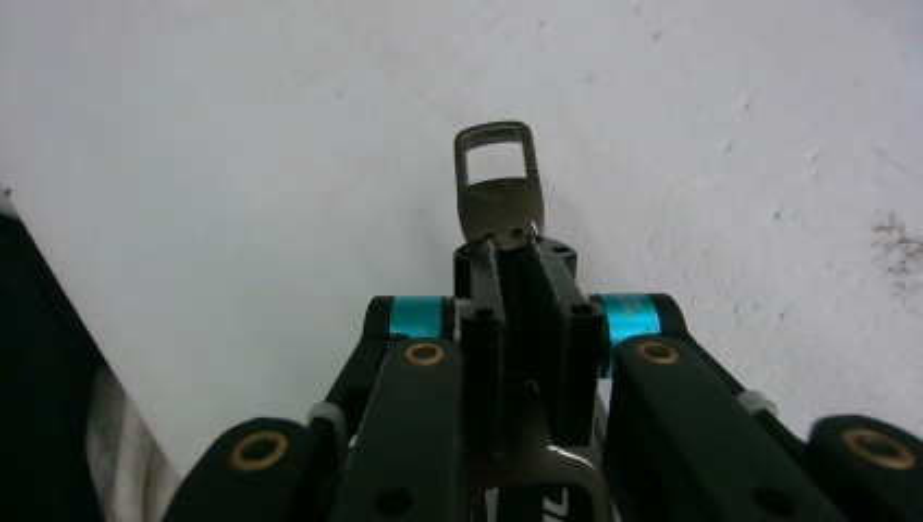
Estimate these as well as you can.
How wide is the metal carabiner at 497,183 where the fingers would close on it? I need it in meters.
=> 0.021 meters
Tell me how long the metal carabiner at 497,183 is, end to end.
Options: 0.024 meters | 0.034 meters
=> 0.034 meters
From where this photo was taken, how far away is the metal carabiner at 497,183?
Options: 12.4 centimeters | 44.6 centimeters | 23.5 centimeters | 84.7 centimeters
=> 12.4 centimeters
